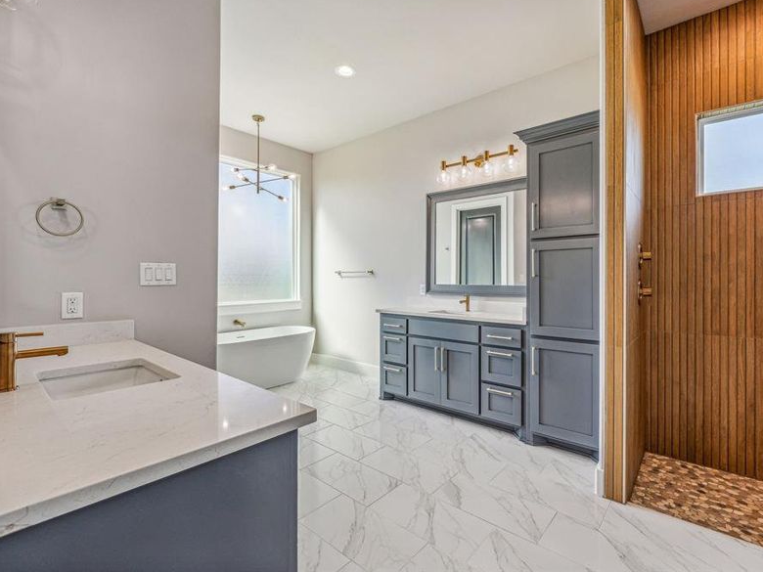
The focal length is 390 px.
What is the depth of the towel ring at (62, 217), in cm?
158.6
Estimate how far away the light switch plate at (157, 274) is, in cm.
187.8
